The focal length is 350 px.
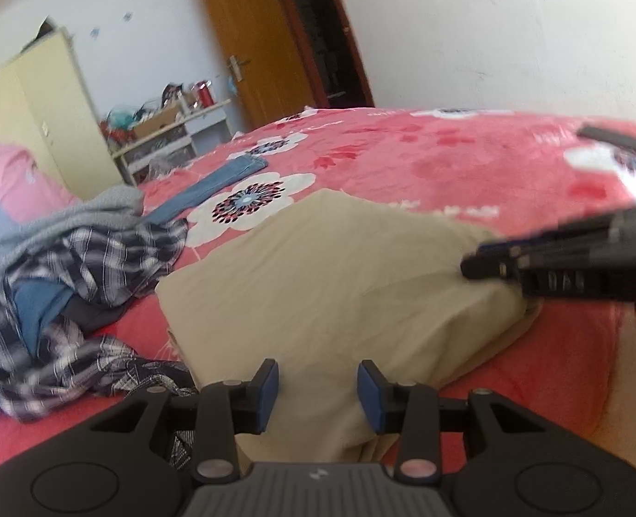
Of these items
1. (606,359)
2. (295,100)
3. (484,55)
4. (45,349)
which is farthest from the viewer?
(295,100)

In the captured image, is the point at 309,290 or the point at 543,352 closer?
the point at 543,352

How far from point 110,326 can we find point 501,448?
445 millimetres

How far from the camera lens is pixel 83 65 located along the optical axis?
1811 millimetres

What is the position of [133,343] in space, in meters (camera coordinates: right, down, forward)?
(-0.197, 0.087, 0.322)

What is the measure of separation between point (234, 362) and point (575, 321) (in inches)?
8.41

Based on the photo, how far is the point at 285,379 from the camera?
15.4 centimetres

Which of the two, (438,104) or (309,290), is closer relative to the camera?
(309,290)

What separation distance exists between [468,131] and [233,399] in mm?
642

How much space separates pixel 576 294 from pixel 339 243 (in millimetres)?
177

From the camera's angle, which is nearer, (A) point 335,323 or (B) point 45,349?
(A) point 335,323

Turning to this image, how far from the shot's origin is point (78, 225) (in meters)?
0.438

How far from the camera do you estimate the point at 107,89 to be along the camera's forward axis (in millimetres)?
1974

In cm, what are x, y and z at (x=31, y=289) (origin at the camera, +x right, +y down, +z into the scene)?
(-39.0, 3.2, 34.6)

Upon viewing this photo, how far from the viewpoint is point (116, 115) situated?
199.8 cm

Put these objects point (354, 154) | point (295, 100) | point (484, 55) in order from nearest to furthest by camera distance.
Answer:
point (354, 154) → point (484, 55) → point (295, 100)

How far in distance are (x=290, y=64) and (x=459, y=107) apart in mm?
1530

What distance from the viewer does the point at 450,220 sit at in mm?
272

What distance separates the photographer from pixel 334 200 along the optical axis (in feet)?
1.137

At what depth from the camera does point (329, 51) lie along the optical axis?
10.045 feet

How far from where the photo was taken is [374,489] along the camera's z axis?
0.169 feet

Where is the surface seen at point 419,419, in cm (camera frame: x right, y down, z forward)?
(2.5, 3.9, 7.5)

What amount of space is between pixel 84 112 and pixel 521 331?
239.6 cm
